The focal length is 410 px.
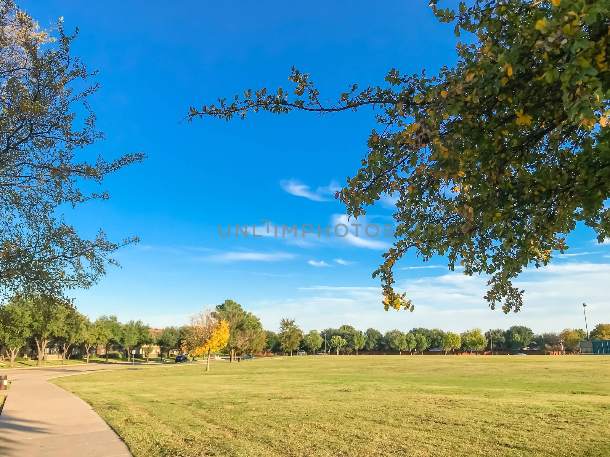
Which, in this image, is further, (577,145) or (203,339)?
(203,339)

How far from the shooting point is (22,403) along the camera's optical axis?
13.9 m

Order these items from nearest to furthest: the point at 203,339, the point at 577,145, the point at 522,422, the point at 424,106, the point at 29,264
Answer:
the point at 424,106
the point at 577,145
the point at 29,264
the point at 522,422
the point at 203,339

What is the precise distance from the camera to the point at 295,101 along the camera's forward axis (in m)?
4.23

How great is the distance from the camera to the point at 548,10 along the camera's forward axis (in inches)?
117

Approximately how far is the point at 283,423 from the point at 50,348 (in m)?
80.1

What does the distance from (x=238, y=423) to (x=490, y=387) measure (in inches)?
583

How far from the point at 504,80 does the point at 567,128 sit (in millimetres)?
2294

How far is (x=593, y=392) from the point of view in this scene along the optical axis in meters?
17.0

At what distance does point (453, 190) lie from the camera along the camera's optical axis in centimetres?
487

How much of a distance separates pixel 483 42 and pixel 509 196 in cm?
178

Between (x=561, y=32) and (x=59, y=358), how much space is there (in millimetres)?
81106

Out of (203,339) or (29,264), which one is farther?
(203,339)

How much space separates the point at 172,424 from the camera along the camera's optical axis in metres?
9.61

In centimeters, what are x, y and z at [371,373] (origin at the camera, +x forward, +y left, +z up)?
(3147, -505, -1101)

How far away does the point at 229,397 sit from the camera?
15.5 meters

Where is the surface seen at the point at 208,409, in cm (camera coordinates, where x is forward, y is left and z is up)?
(1211, 281, -528)

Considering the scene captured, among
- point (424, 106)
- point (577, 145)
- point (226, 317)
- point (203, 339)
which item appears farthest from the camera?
point (226, 317)

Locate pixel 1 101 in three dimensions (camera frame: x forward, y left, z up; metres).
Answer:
(7.56, 5.54, 2.32)

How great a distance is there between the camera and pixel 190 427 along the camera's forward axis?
365 inches

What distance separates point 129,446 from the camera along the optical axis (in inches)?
295

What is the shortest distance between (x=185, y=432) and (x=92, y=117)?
687cm
